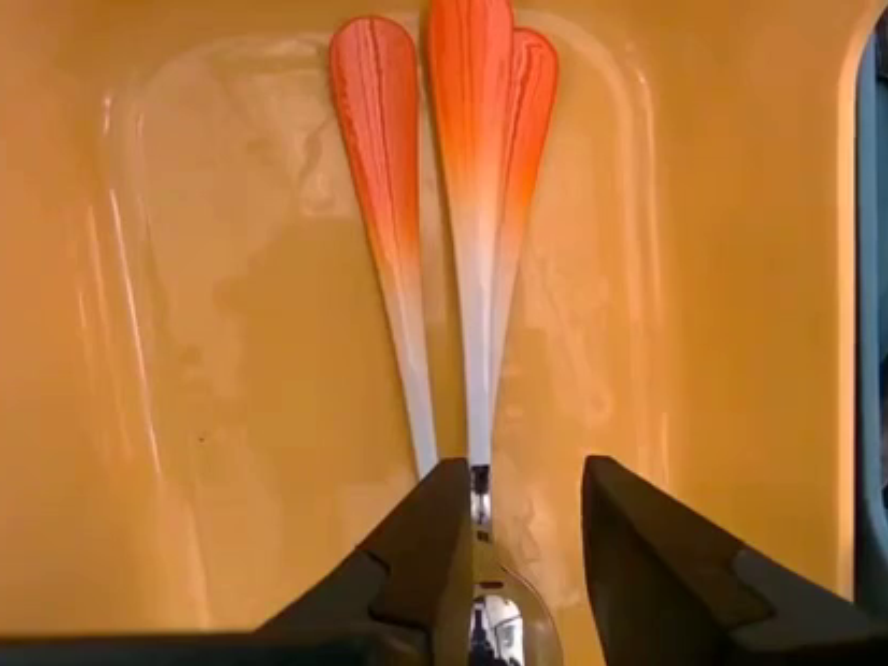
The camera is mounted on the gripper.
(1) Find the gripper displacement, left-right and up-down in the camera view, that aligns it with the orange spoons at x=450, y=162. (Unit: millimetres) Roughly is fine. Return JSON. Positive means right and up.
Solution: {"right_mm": -11, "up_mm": 48}
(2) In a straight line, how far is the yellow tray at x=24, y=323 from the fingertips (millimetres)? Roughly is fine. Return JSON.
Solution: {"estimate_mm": 78}
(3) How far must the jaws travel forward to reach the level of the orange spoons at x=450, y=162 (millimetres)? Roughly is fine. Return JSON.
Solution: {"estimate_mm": 52}
